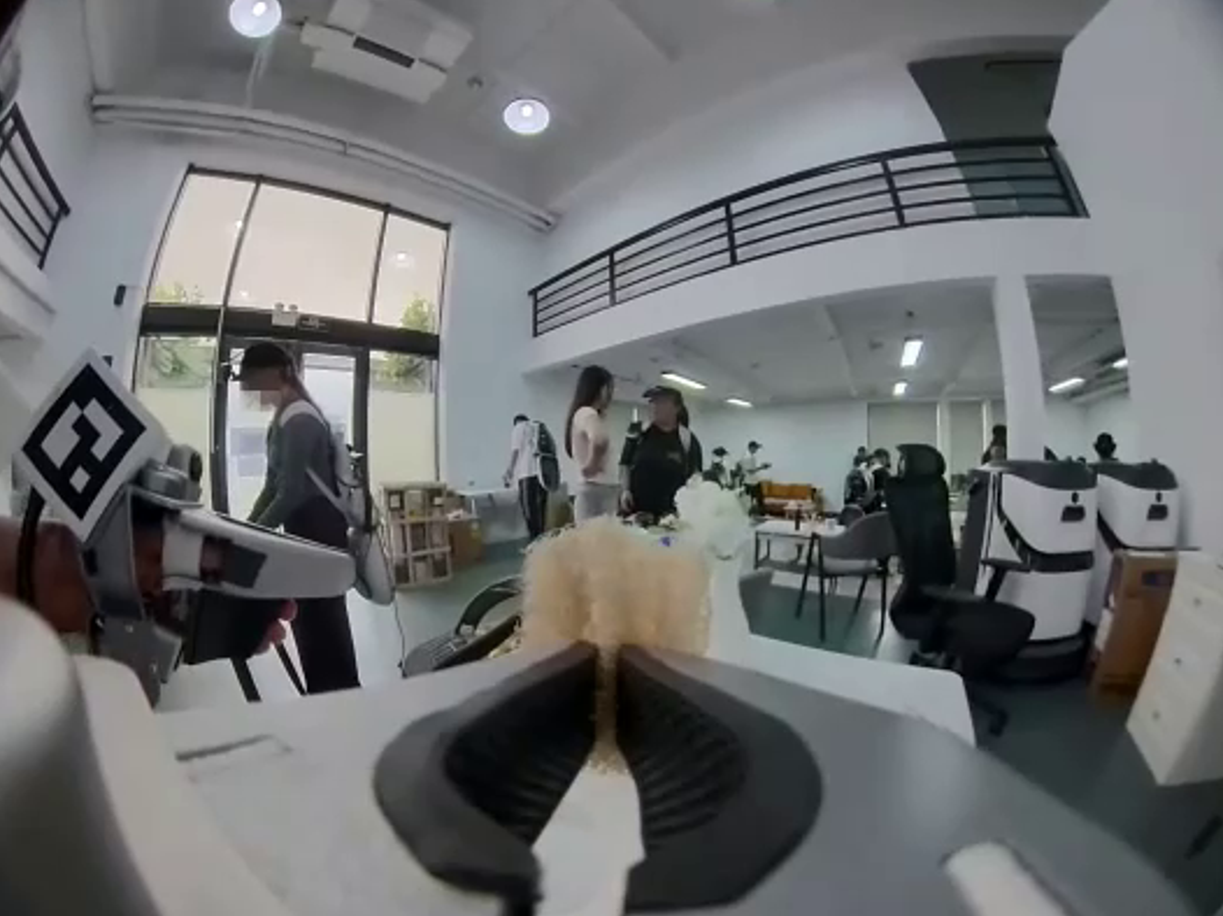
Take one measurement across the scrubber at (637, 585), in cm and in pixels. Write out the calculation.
Physical size ~ 7.1 cm
Endpoints: (521, 585), (710, 585)
Apparent size = 710 - 521 = 189 px
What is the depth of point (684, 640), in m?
0.116
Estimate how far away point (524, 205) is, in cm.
428.8
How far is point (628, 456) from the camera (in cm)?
221.8
